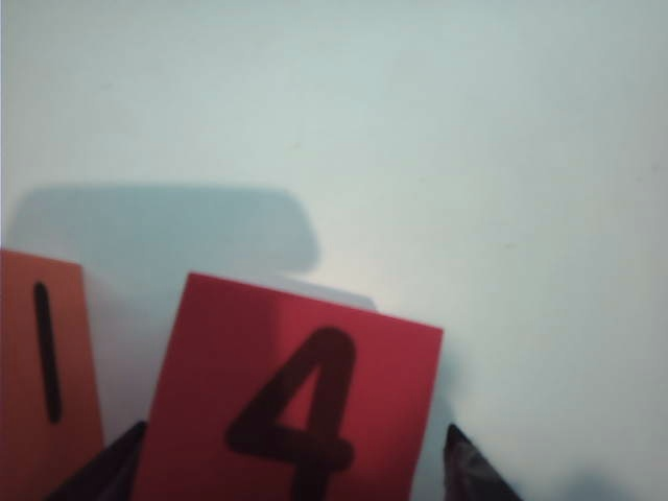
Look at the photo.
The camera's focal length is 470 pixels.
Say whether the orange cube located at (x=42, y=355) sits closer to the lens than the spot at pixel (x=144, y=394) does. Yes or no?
yes

